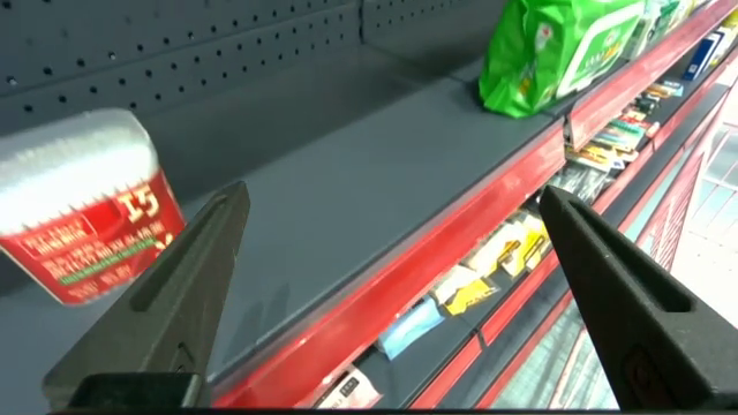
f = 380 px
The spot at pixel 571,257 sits 10.8 centimetres from the camera.
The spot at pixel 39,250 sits 19.5 centimetres from the camera.
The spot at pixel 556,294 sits 112.5 centimetres from the camera.
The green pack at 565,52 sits 32.4 centimetres from the camera.
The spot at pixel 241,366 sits 20.5 centimetres from the camera.
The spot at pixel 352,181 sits 31.2 centimetres from the camera.
